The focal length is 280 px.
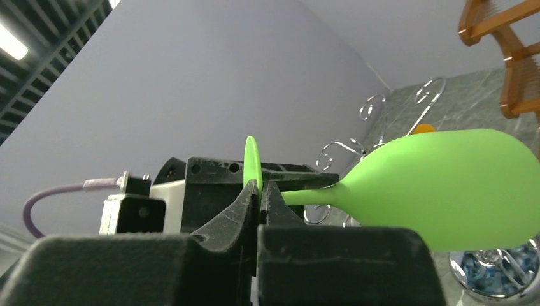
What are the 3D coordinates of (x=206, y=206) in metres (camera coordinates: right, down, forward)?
(-0.053, 0.043, 0.215)

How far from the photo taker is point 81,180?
2.380 ft

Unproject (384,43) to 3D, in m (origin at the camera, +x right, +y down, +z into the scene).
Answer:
(0.349, -0.343, 0.874)

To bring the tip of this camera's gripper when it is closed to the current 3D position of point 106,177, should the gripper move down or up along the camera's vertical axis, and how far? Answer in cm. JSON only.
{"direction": "down", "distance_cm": 5.2}

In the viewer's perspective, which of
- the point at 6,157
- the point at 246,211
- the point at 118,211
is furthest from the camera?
the point at 6,157

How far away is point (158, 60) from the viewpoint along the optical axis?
2.573 ft

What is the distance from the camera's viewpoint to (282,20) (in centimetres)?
90.3

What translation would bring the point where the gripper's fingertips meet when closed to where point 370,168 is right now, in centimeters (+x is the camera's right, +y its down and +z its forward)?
(6.3, -0.9, 1.7)

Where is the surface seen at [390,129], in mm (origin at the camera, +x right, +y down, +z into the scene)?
(383, -75, 919)

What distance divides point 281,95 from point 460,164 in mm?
787

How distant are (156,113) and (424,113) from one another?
78.7cm

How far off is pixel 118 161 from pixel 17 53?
8.616 feet

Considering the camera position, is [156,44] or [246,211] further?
[156,44]

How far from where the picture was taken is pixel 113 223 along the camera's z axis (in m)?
0.204

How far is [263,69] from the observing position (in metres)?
0.889

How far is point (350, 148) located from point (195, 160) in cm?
85.6

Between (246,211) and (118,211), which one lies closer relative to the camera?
(246,211)

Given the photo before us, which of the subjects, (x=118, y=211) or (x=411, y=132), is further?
(x=411, y=132)

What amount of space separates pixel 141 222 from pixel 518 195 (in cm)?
24.9

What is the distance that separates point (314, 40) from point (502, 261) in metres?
0.787

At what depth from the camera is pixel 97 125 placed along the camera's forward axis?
2.414ft

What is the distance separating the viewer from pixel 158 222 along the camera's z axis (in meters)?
0.228

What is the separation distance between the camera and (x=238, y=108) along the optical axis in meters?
0.866

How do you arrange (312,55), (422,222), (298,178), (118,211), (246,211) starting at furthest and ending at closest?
1. (312,55)
2. (118,211)
3. (298,178)
4. (422,222)
5. (246,211)

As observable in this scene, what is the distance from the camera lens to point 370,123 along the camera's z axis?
103.3cm

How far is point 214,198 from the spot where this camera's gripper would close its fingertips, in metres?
0.079

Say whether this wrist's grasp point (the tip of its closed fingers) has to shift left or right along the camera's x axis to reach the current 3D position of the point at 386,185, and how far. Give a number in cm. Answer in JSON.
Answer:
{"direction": "right", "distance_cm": 7.0}
